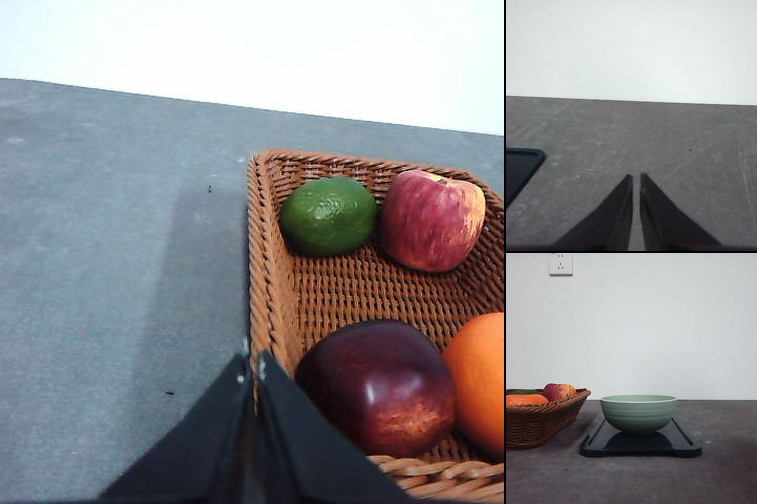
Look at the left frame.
Measure the width of the green fruit @ (x=328, y=215) from the image.
A: 7.3 centimetres
B: 3.5 centimetres
C: 1.7 centimetres
D: 14.8 centimetres
A
Would you say the dark red-purple fruit @ (x=377, y=384) or the red apple @ (x=432, y=220) is farther from the camera?
A: the dark red-purple fruit
B: the red apple
B
Depth reading at the green fruit @ (x=328, y=215)?
A: 16.4 centimetres
B: 33.3 centimetres
B
Q: distance between the red apple @ (x=432, y=220) and the dark red-purple fruit @ (x=377, y=384)?
A: 17.0 centimetres
B: 33.1 centimetres
A
